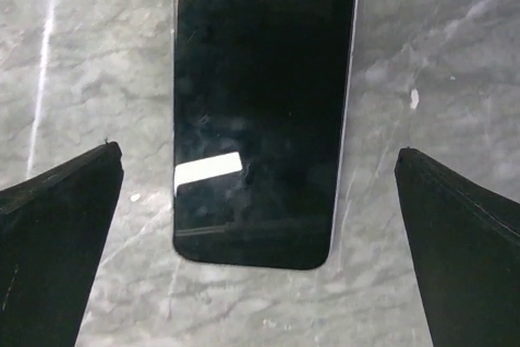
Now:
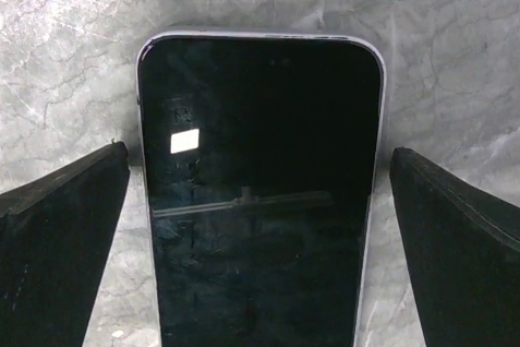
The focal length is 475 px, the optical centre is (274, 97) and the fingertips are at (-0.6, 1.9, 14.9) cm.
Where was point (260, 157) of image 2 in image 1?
[263, 22]
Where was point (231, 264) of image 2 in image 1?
[237, 121]
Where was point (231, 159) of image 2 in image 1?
[240, 24]
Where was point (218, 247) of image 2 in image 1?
[227, 104]
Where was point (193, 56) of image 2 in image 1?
out of view
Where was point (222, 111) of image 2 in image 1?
out of view
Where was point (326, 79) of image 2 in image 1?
out of view
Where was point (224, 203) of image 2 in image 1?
[232, 62]
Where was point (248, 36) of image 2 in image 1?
out of view
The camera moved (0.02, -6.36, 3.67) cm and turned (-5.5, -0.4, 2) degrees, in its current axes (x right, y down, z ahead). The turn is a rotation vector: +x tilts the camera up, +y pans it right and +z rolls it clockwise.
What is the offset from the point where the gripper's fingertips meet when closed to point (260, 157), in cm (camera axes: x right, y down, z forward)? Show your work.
Match in image 1: (263, 22)
Lens distortion: small
Without the rotation = (263, 22) rotated by (5.5, 0.4, -2) degrees = (263, -25)
Parallax in y = -25 - 157 = -182 px
Pixels from centre = -25 - 97 = -122 px
Depth = (focal length × move down - pixels from centre × move ahead) / parallax = (475 × (-6.36) - (-122) × 3.67) / (-182) = (-3021 - (-447.74)) / (-182) = -2573.26 / (-182) = 14.1 cm
Right of the camera = (x - centre x) × depth / focal length = (260 - 274) × 14.1 / 475 = -0.4 cm
Down from the camera = (y - centre y) × depth / focal length = (157 - 97) × 14.1 / 475 = 1.8 cm
From the fingertips = (right, down, depth) - fingertips = (-0.4, 1.8, 14.1) - (-0.6, 1.9, 14.9) = (0.2, -0.1, -0.8) cm
Is that point where the fingertips would close? yes
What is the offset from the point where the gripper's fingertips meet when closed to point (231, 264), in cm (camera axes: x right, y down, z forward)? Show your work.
Match in image 1: (237, 121)
Lens distortion: small
Without the rotation = (237, 121) rotated by (5.5, 0.4, -2) degrees = (240, 77)
Parallax in y = 77 - 264 = -187 px
Pixels from centre = 77 - 97 = -20 px
Depth = (focal length × move down - pixels from centre × move ahead) / parallax = (475 × (-6.36) - (-20) × 3.67) / (-187) = (-3021 - (-73.4)) / (-187) = -2947.6 / (-187) = 15.8 cm
Right of the camera = (x - centre x) × depth / focal length = (231 - 274) × 15.8 / 475 = -1.4 cm
Down from the camera = (y - centre y) × depth / focal length = (264 - 97) × 15.8 / 475 = 5.6 cm
From the fingertips = (right, down, depth) - fingertips = (-1.4, 5.6, 15.8) - (-0.6, 1.9, 14.9) = (-0.8, 3.7, 0.9) cm
Is that point where the fingertips would close? no
